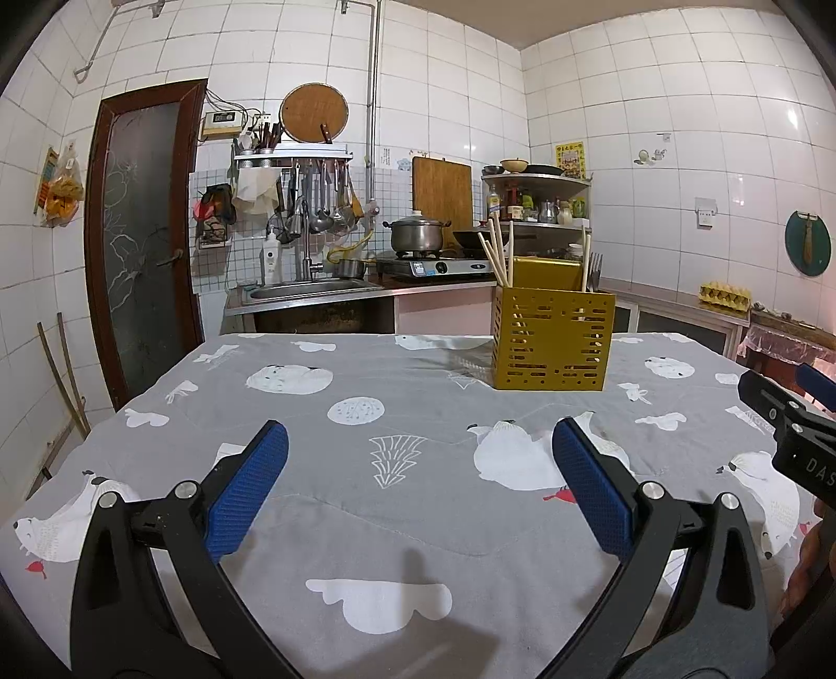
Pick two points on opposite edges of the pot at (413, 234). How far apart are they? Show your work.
Real size: about 22.9 cm
Opposite edges: (391, 231), (441, 231)
Size in pixels = 441 - 391 = 50 px
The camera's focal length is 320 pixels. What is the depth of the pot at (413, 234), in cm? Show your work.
Depth = focal length * real size / size in pixels = 320 * 22.9 / 50 = 146.6 cm
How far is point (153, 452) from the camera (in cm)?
21.1
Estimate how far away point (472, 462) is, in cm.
25.8
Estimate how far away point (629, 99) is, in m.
1.315
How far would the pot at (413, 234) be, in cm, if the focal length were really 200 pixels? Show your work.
Depth = focal length * real size / size in pixels = 200 * 22.9 / 50 = 91.6 cm
